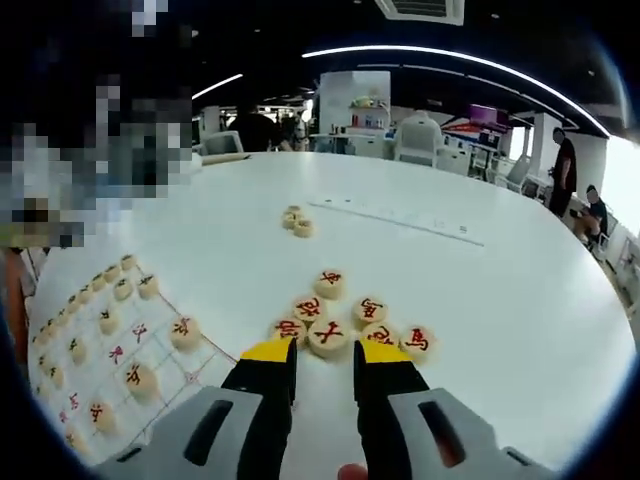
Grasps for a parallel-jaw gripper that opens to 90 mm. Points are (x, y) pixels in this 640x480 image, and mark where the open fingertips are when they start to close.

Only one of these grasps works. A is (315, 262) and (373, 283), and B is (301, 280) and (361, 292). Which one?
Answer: B

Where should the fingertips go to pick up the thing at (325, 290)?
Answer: [[302, 285], [356, 287]]

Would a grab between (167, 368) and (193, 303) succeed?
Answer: Yes

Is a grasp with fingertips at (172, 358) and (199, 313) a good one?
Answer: Yes

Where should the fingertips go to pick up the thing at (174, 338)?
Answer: [[163, 353], [208, 317]]

